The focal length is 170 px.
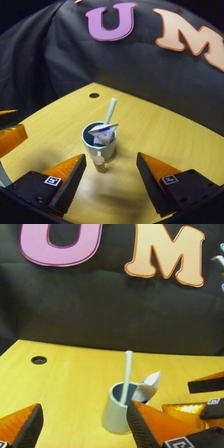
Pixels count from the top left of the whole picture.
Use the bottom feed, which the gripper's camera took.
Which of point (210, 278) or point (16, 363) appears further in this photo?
point (210, 278)

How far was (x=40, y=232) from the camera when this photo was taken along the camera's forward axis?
0.39m

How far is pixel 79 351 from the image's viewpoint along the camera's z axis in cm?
57.1

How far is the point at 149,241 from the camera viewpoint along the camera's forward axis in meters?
0.47

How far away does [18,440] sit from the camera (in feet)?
0.23

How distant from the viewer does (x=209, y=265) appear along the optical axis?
0.54 metres

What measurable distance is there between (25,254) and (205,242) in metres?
0.69

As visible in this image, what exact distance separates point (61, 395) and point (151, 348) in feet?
1.44

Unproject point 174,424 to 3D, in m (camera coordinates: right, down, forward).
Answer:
(0.049, 0.074, 0.100)

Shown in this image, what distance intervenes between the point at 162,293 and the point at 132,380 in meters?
0.36

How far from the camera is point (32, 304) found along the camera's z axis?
50.6cm

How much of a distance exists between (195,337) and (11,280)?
0.78 m

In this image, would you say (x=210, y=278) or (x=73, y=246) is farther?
(x=210, y=278)

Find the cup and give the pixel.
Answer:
(117,412)

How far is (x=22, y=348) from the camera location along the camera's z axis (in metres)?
0.51

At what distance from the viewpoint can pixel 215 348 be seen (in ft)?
2.43

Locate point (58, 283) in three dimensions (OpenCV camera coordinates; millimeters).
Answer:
(-167, -192, 491)

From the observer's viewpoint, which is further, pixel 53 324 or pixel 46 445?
pixel 53 324
